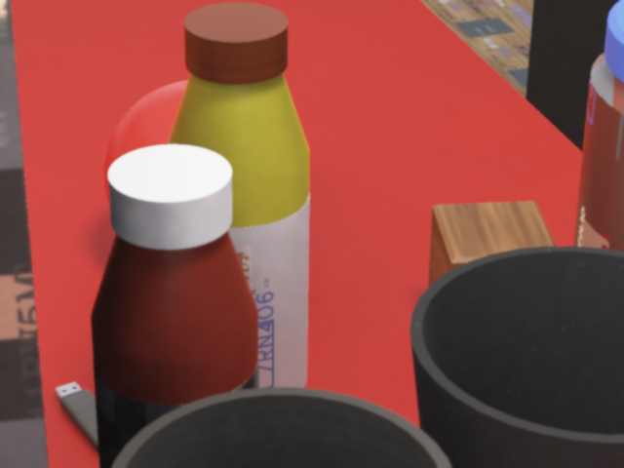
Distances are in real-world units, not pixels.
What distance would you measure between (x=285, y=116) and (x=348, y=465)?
0.443 ft

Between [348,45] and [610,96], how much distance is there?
13.13 inches

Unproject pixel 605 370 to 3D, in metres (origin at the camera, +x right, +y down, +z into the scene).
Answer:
(0.079, 0.037, 0.454)

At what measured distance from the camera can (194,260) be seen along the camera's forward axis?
1.337ft

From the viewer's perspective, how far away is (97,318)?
421 millimetres

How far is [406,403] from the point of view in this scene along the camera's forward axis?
1.827ft

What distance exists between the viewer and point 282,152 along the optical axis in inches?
19.21

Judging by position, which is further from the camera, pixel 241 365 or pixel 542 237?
pixel 542 237

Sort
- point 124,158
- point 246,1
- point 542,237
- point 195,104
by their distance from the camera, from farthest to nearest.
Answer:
point 246,1 > point 542,237 > point 195,104 > point 124,158

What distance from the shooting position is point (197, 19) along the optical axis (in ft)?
1.588

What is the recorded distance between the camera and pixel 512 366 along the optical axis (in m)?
0.454

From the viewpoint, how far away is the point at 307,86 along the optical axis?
0.774m

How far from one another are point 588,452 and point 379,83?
42.3cm

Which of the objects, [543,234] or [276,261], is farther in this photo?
[543,234]

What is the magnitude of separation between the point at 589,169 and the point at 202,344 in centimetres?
15.7

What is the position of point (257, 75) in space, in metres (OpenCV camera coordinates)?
(-0.015, -0.045, 0.476)

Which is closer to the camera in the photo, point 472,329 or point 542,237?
point 472,329

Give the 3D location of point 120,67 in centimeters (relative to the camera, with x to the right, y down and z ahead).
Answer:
(-9.0, -7.8, 79.0)

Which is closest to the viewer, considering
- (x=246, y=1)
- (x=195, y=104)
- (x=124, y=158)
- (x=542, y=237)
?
(x=124, y=158)

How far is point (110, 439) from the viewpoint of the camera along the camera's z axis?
17.01 inches

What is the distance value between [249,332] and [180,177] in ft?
0.145

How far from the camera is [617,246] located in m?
0.505

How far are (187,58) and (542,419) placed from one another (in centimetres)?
14.3
